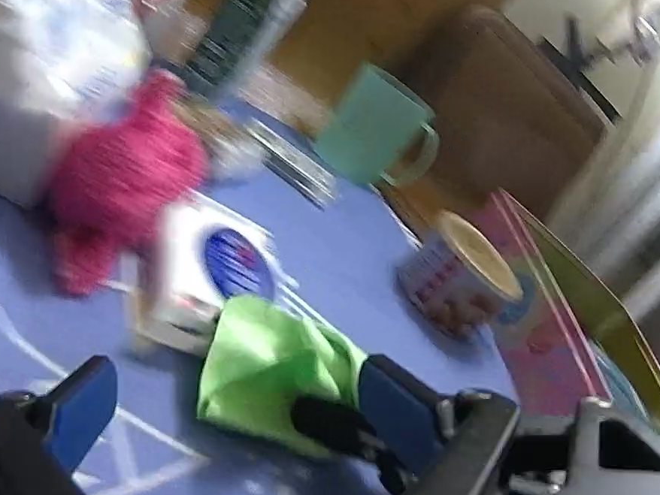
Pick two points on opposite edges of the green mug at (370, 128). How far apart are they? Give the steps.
True size ~ 10.6 cm
Opposite edges: (336, 108), (431, 163)
Apparent size = sqrt((431 - 336)**2 + (163 - 108)**2) = 110 px
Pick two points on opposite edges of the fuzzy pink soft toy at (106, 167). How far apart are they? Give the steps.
True size ~ 4.6 cm
Opposite edges: (77, 136), (155, 222)
Apparent size = sqrt((155 - 77)**2 + (222 - 136)**2) = 116 px
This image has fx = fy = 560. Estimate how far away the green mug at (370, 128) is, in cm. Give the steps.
Distance = focal length * true size / apparent size = 560 * 10.6 / 110 = 54.0 cm
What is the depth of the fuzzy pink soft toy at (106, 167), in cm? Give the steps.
Distance = focal length * true size / apparent size = 560 * 4.6 / 116 = 22.2 cm
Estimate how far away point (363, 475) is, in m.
0.226
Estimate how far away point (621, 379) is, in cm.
49.7
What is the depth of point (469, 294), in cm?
36.7
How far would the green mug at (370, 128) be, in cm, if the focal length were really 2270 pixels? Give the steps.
Distance = focal length * true size / apparent size = 2270 * 10.6 / 110 = 218.7 cm
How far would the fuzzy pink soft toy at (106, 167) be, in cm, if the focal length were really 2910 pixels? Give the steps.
Distance = focal length * true size / apparent size = 2910 * 4.6 / 116 = 115.4 cm
